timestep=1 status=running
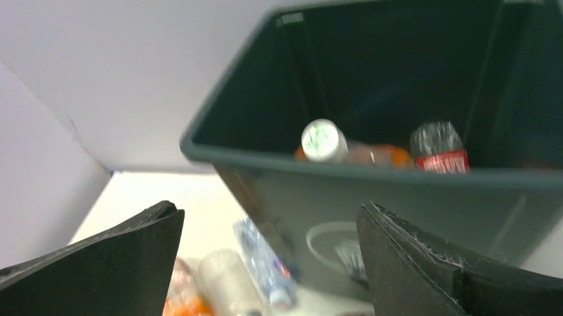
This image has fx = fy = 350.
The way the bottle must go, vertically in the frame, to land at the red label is up.
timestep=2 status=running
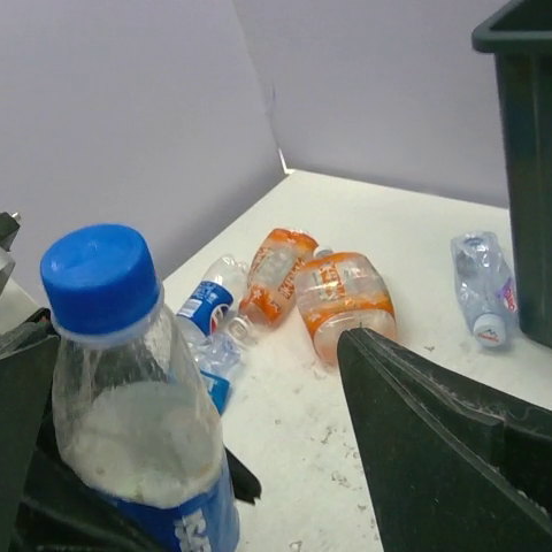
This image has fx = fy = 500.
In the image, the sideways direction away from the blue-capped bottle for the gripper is right.
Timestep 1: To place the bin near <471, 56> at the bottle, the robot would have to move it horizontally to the left in the image.
